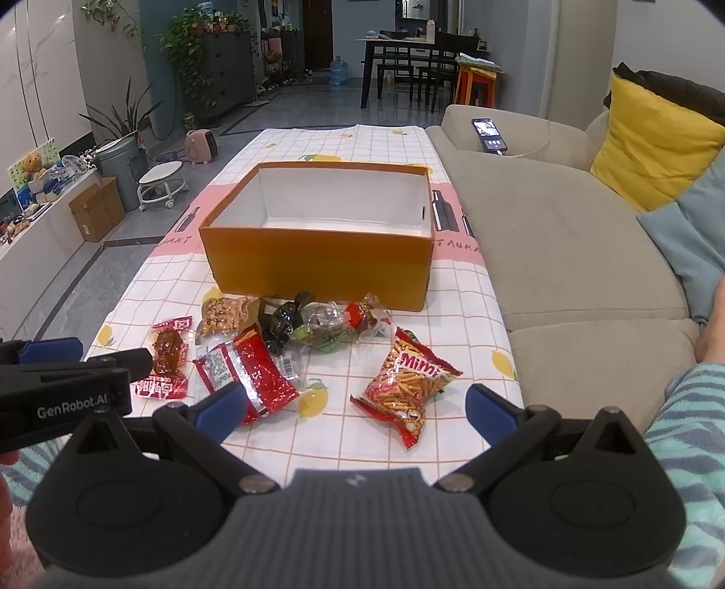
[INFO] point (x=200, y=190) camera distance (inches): 66
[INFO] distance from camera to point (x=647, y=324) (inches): 17
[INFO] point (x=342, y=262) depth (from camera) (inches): 16
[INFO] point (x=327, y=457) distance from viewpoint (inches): 12
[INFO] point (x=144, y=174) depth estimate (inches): 60
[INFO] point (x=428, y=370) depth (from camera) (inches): 12
